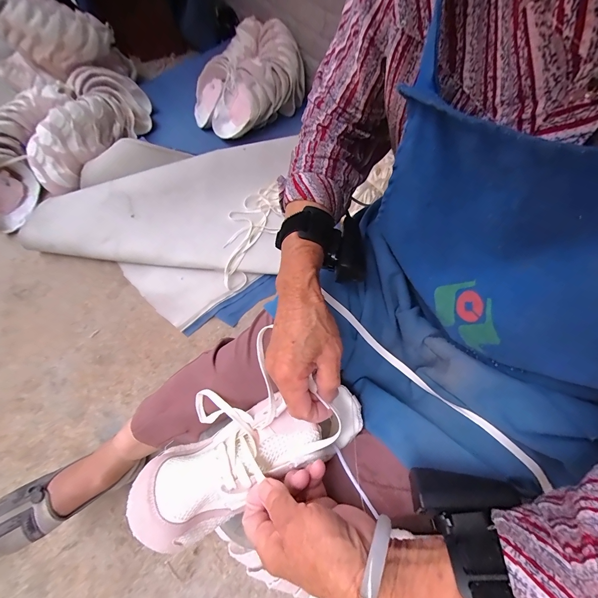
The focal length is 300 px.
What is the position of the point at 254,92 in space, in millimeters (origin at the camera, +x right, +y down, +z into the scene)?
(-140, -644, 927)

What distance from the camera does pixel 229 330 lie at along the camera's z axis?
71.9cm

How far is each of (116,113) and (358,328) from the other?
107.2 cm

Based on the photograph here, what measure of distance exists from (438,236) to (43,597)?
33.52 inches

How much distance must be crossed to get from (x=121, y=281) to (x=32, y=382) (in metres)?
0.294

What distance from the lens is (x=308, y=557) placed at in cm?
18.9

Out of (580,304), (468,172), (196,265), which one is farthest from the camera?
(196,265)

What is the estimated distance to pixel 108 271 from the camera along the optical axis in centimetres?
81.1

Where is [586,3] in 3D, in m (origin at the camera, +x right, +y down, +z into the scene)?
(0.104, -0.107, 0.107)

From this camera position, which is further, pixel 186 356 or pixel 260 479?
pixel 186 356

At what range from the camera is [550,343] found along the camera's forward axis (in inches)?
7.92

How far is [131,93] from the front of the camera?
1010 millimetres

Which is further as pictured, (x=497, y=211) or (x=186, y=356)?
(x=186, y=356)

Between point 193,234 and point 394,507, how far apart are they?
745 mm

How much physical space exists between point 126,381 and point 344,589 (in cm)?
66.1

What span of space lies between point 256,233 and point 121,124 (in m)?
0.612

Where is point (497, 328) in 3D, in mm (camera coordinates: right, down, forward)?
(148, 22, 222)

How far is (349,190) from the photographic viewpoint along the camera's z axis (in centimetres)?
32.5

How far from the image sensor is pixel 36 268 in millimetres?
814

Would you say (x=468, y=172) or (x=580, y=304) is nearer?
(x=580, y=304)

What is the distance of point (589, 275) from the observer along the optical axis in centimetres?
16.0

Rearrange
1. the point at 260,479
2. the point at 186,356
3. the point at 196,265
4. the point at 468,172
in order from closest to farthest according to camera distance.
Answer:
the point at 468,172 → the point at 260,479 → the point at 186,356 → the point at 196,265

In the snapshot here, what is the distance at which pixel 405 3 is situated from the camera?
0.190 meters
